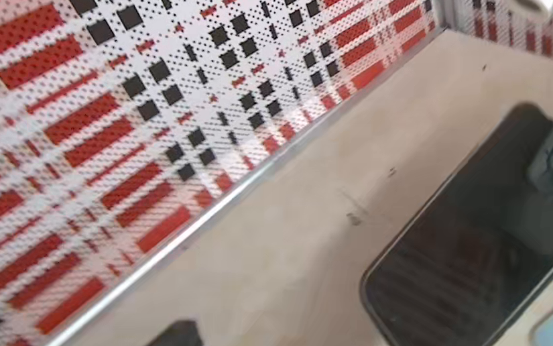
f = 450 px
> Give the depth of the phone seen at column 466, row 275 relative to the camera.
roughly 24.4 centimetres
> Estimate the distance between the camera and the surface at column 125, row 214.
roughly 64.4 centimetres
> Is the distance from the camera to the surface at column 446, row 206 greater than the distance to the surface at column 112, row 219? (yes/no)
no
> Find the distance between the phone seen at column 466, row 275 and the surface at column 30, row 137.
roughly 46.0 centimetres
> I'd like to know the distance between the surface at column 125, row 214 and the surface at column 446, row 206.
roughly 47.0 centimetres
